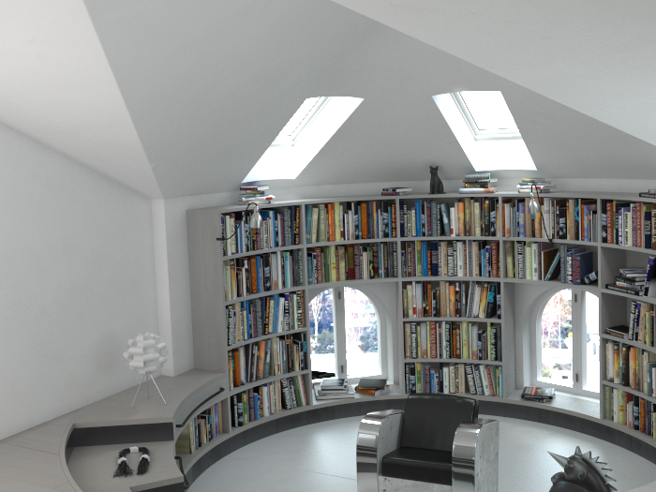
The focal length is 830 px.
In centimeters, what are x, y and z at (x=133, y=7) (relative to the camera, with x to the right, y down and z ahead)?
(-93, -113, 390)

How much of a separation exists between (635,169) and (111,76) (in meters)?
4.32

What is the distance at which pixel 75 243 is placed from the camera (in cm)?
607

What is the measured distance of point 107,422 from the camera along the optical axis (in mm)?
5862

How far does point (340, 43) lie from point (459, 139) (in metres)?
1.99

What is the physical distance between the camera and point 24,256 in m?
5.67

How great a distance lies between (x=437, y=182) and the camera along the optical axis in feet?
25.2

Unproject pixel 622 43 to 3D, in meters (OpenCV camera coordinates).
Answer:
(1.17, -0.80, 3.28)

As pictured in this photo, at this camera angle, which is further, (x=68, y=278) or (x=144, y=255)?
(x=144, y=255)

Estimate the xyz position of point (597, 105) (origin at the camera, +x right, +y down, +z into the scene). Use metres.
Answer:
(1.25, -0.65, 3.85)

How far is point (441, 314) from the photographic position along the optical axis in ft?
25.7

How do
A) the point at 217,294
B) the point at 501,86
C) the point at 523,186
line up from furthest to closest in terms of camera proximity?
1. the point at 523,186
2. the point at 217,294
3. the point at 501,86

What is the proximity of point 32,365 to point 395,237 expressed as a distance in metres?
3.48

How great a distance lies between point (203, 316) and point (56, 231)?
5.22 ft

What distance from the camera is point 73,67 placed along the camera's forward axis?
436 centimetres

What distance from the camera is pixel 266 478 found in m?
6.52

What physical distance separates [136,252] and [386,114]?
2.36 meters

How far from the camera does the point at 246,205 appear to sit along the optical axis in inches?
284

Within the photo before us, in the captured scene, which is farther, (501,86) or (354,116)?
(354,116)

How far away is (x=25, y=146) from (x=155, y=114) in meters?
1.11

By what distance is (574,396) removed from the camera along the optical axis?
7678mm

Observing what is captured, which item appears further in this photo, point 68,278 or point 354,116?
point 354,116

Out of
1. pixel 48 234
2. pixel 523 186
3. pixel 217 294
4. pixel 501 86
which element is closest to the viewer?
pixel 48 234
